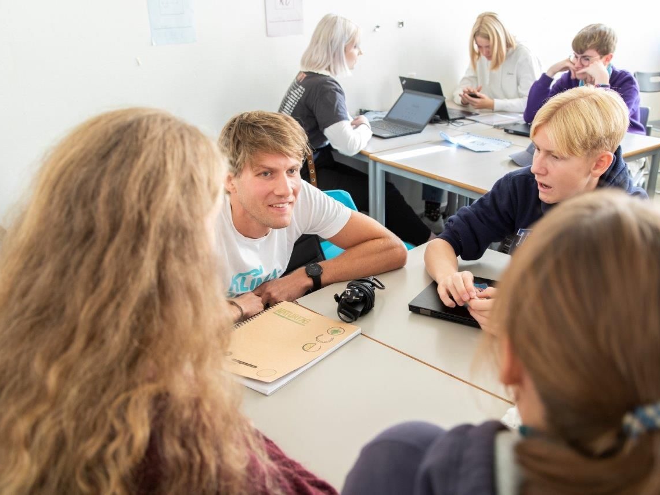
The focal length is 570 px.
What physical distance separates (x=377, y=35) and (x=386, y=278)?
2.53m

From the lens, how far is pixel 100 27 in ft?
8.71

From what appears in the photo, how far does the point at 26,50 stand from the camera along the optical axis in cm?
250

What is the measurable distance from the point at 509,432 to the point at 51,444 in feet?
1.64

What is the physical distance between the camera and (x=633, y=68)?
16.9 feet

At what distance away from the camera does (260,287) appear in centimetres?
167

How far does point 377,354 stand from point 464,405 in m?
0.25

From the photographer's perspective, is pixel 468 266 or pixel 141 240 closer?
pixel 141 240

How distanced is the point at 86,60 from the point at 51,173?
224 cm

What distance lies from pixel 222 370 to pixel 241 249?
2.87 feet

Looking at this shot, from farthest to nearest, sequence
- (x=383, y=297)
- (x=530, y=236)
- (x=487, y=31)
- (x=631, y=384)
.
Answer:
(x=487, y=31) → (x=383, y=297) → (x=530, y=236) → (x=631, y=384)

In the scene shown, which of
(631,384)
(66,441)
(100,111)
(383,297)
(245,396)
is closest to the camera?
(631,384)

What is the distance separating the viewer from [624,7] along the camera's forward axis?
4940 mm

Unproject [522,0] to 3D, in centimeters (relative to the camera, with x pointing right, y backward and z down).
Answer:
(148, -434, -189)

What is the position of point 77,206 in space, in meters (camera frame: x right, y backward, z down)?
(-0.30, -0.68, -0.05)

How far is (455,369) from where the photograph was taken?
48.2 inches

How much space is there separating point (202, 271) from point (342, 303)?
732 millimetres

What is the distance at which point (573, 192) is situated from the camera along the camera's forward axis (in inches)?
63.5

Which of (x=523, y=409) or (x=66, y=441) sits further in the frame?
(x=66, y=441)

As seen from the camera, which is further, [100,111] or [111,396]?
[100,111]

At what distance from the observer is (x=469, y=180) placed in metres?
2.43

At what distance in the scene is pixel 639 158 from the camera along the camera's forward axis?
2824mm

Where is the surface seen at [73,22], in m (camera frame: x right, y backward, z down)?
(-1.15, -2.58, -1.01)
